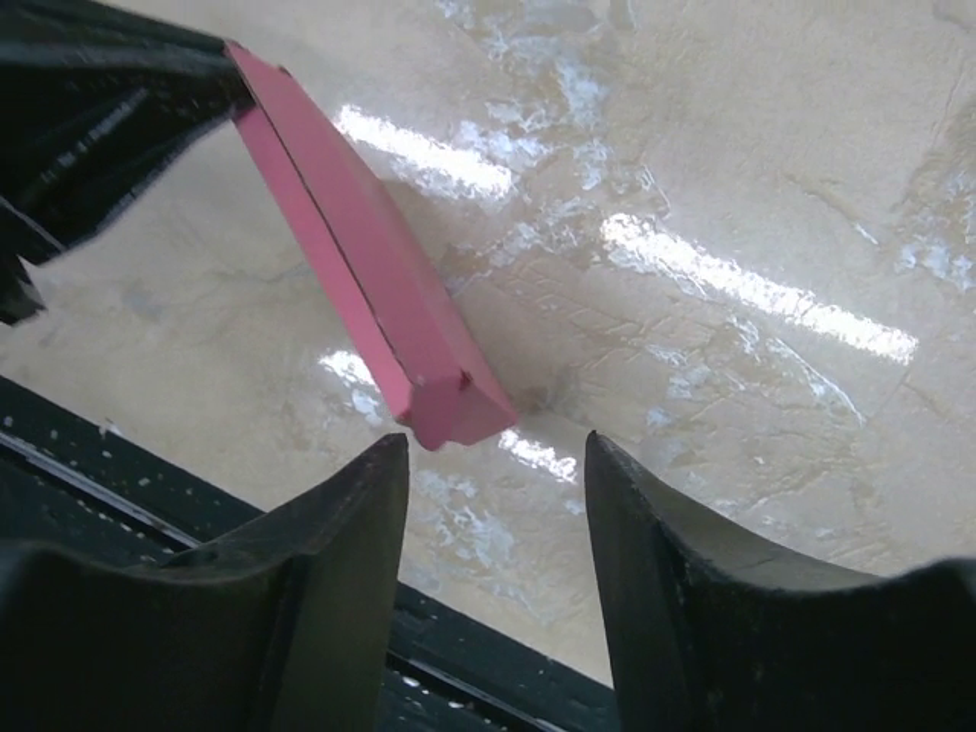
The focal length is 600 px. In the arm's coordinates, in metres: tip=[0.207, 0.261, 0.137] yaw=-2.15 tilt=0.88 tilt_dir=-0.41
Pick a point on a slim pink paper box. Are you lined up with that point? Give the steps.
Slim pink paper box: at (435, 380)
Where the gripper would land if it went straight down: (553, 411)
Offset right in the image ~ -0.020 m
Offset up in the image ~ 0.016 m
Image right, in the arm's axes = (cos(yaw), sin(yaw)) = (cos(-2.15), sin(-2.15)) = (-0.547, -0.837)
Image up, in the arm's axes = (-sin(yaw), cos(yaw)) = (0.837, -0.547)
Move = offset right * image right + offset up * image up = -0.020 * (-0.547, -0.837) + 0.016 * (0.837, -0.547) = (0.024, 0.008) m
Target = tip + move = (0.207, 0.261) + (0.024, 0.008) = (0.231, 0.269) m
Distance to move = sqrt(0.024**2 + 0.008**2) = 0.025 m
Lined up (within 0.02 m)? 0.025 >= 0.02, so no
